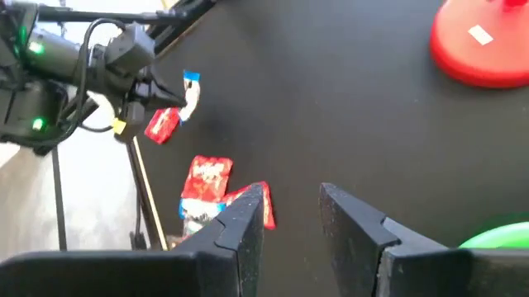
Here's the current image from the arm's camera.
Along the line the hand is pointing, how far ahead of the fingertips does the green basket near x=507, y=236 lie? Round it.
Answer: 0.04 meters.
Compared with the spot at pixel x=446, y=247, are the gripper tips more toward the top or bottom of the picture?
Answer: Top.
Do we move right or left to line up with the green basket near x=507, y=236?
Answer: Right.
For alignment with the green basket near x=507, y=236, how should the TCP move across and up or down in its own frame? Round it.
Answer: 0.14 meters right; 0.06 meters down.
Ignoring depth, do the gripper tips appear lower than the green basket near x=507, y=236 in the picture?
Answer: No.
